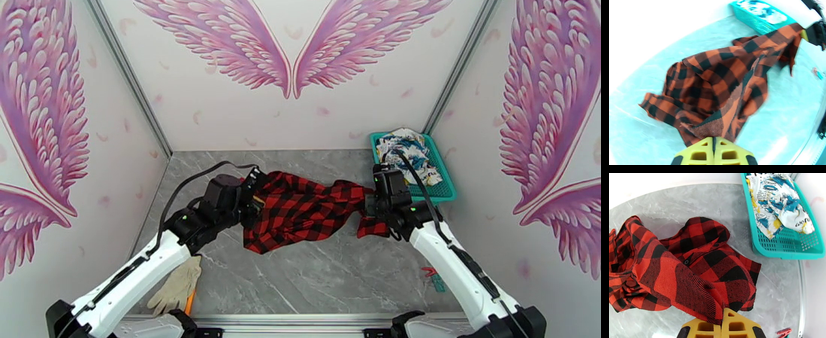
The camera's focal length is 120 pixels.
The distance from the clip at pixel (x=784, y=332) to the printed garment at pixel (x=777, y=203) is 0.420 metres.
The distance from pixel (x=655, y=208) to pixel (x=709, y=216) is 0.224 metres.
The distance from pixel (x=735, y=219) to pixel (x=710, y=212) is 0.084 metres.
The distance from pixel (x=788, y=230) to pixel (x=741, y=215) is 0.180 metres.
